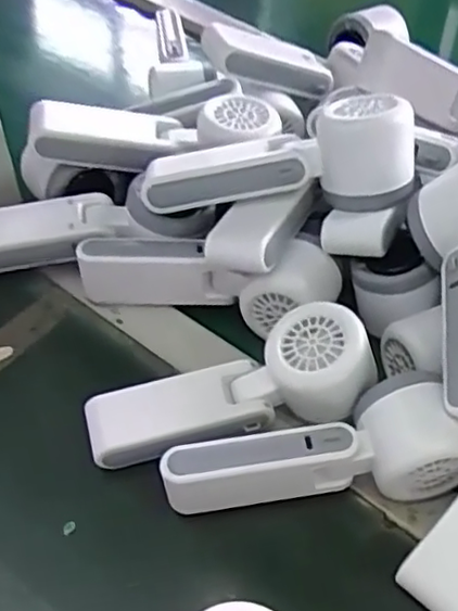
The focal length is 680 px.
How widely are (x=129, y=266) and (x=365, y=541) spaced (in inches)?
8.79

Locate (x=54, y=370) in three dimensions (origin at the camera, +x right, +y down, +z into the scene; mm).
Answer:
(-105, 42, 421)

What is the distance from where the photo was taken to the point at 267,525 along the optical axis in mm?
360

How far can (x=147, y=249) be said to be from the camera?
45.1 centimetres

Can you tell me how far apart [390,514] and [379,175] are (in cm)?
19.9

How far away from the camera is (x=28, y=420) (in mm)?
397

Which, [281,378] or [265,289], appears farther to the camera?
[265,289]

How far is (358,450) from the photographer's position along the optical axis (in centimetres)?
34.3

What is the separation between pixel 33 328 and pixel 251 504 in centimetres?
18.8

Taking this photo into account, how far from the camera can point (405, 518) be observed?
362mm

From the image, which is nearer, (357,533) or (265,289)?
(357,533)

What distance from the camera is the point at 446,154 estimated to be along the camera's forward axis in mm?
446

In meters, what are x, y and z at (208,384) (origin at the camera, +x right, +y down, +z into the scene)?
(-0.011, 0.048, 0.391)

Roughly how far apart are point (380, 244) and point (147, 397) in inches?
6.62

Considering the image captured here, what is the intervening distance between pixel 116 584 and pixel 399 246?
26.6 cm

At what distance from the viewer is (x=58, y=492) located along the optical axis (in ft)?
1.214

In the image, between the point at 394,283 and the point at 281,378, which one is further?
the point at 394,283

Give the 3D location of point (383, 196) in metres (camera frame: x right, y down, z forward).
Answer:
(0.094, -0.062, 0.422)

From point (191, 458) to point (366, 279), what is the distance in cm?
16.9

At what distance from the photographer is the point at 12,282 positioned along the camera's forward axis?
47.1 cm

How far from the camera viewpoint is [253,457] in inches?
13.37
